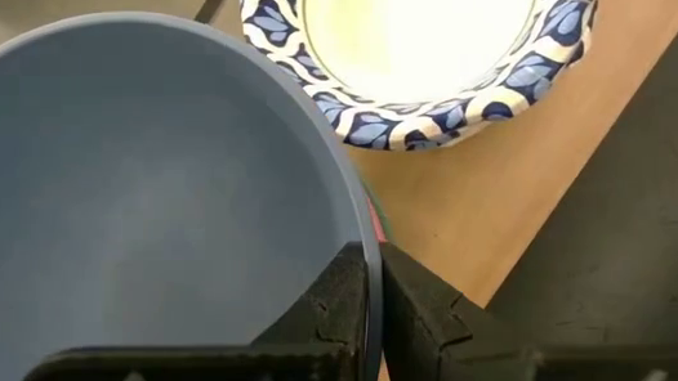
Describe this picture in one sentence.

A dark gripper holds the rim of a large grey-blue round dish, with a blue-and-white patterned dish behind it on a tan surface.

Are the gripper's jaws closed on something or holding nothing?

The jaws are closed on the rim of the large grey-blue dish.

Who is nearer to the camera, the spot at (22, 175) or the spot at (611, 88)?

spot at (22, 175)

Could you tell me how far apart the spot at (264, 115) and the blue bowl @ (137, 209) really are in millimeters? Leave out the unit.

63

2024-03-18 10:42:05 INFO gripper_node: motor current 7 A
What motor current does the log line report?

7 A

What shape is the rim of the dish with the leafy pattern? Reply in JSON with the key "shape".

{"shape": "round"}

